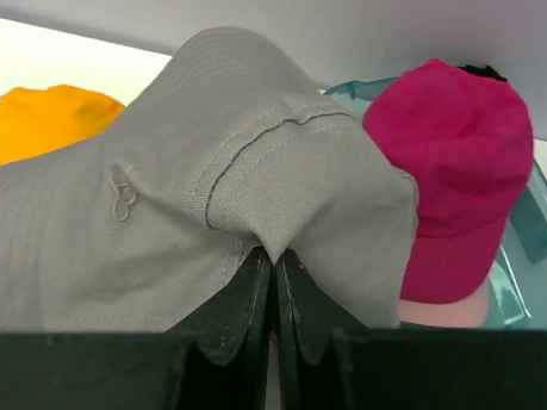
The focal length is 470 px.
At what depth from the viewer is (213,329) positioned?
81mm

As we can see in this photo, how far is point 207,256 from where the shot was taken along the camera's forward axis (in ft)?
0.524

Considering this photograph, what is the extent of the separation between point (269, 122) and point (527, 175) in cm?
40.5

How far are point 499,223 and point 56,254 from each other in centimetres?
44.9

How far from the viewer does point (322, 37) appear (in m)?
0.558

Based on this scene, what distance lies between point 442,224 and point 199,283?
0.366m

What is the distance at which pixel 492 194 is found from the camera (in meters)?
0.468

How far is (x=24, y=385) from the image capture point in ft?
0.104

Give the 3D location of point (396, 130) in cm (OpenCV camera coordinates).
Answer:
(12.2, -7.4, 46.5)

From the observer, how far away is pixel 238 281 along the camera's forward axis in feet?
0.356

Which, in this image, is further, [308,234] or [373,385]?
[308,234]

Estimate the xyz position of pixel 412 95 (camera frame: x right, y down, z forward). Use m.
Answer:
(0.143, -0.112, 0.478)

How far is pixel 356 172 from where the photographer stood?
15.2 cm

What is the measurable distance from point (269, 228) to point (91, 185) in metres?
0.079

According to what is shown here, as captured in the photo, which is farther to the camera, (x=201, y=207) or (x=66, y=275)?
(x=66, y=275)

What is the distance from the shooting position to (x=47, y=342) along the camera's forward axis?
34 mm

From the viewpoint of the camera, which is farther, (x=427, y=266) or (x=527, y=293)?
(x=527, y=293)

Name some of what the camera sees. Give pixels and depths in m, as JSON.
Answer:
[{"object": "grey bucket hat", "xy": [171, 215], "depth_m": 0.156}, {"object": "pale pink cap", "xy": [443, 314], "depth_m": 0.493}, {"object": "magenta cap", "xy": [455, 168], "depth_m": 0.428}]
